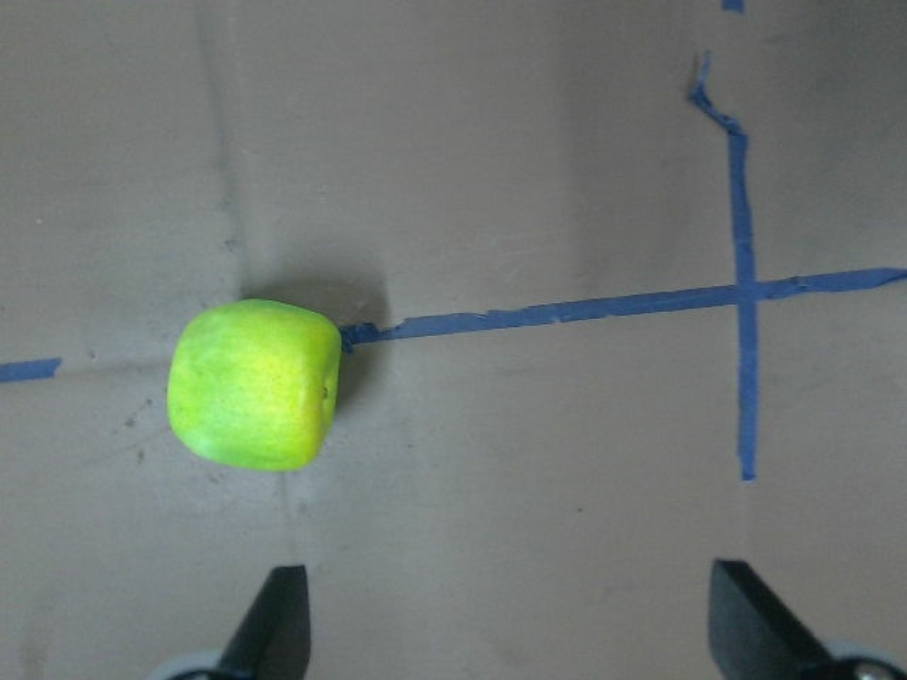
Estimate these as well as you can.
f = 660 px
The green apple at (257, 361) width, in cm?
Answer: It measures about 7.0 centimeters.
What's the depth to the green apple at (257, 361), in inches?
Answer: About 10.7 inches from the camera.
